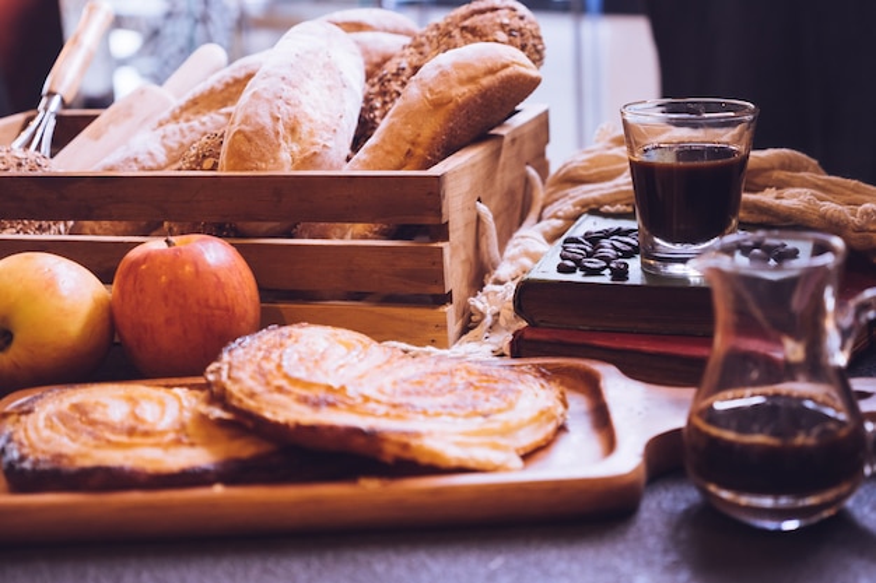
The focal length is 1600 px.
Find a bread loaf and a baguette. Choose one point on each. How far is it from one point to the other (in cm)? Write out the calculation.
Bread loaf: at (297, 111), depth ≈ 82.7 cm
Baguette: at (438, 118), depth ≈ 83.6 cm
Offset across the image ≈ 7.3 cm
Depth offset = 83.6 − 82.7 = 0.9 cm
Straight-line distance = √(offset across the image² + depth offset²) = √(7.3² + 0.9²) = 7.4 cm
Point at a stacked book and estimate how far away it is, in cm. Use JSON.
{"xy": [626, 312], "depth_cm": 75.3}
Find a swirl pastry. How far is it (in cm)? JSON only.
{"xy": [385, 400], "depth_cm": 64.5}
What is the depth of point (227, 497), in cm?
62.2
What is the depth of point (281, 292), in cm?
82.6
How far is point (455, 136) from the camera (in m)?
0.851
